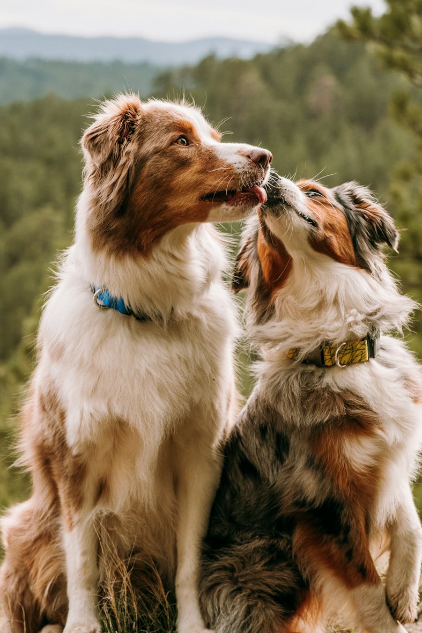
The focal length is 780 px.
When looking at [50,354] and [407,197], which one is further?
[407,197]

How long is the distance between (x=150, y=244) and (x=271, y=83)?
197ft

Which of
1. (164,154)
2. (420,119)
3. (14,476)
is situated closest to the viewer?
(164,154)

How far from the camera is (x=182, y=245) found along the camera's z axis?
336cm

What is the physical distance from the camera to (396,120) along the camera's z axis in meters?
9.94

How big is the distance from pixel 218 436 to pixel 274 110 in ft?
174

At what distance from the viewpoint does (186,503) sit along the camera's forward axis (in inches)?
135

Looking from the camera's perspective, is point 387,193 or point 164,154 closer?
point 164,154

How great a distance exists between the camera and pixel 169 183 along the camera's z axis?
3.24 m

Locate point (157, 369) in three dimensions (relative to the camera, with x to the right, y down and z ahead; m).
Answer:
(-0.22, 0.22, 3.25)

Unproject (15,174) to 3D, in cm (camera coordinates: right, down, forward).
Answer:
(-1378, -1000, 5536)

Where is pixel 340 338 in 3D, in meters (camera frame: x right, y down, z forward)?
(0.58, 0.10, 3.48)

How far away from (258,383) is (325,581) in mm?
946

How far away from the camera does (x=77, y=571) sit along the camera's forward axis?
3.33 metres

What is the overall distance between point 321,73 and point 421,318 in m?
55.7

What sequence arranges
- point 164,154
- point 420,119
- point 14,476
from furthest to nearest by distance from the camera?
point 14,476
point 420,119
point 164,154

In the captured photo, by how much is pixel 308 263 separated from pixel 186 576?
1494 millimetres

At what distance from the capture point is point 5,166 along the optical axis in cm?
5560

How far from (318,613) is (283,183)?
1924 mm

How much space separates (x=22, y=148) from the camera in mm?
58755

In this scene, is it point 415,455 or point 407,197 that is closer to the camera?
point 415,455

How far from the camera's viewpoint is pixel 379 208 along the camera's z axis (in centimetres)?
378

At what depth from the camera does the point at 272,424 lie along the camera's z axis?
3454 mm
